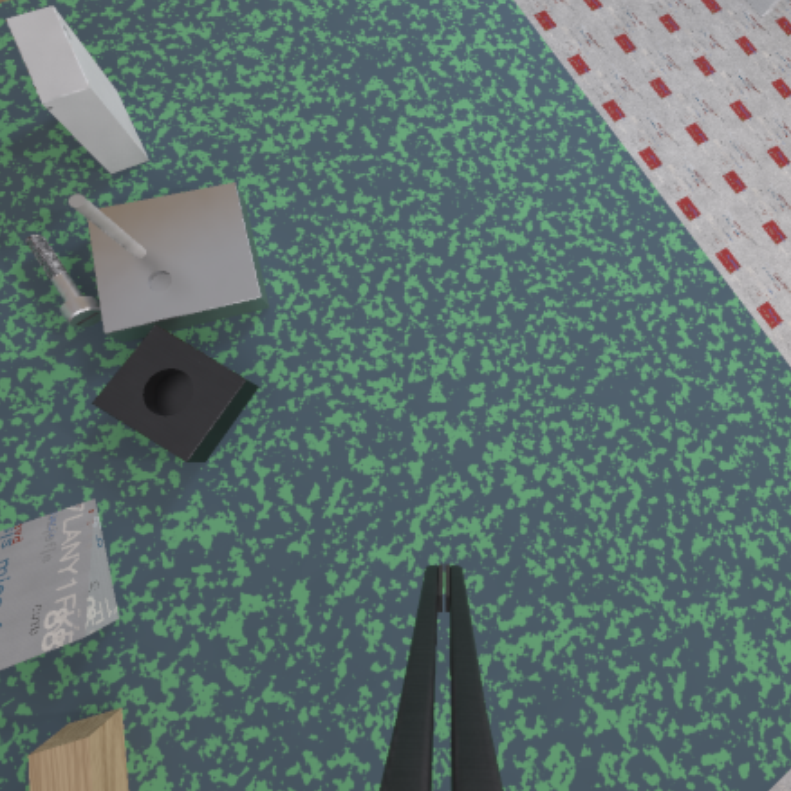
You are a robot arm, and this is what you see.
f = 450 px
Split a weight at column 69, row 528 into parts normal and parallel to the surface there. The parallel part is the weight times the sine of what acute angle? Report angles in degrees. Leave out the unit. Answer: 23
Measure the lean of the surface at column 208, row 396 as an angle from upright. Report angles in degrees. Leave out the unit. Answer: 90
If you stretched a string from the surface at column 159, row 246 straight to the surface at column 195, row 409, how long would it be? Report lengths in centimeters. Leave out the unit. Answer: 13
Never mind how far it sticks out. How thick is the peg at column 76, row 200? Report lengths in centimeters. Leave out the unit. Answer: 1
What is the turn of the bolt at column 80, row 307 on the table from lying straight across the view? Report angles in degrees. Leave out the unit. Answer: 53
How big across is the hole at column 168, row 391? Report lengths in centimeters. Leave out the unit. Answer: 3
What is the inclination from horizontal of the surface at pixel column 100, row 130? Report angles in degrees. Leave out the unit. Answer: 90
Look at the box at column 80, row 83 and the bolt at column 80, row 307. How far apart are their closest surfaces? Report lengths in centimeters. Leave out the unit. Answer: 7
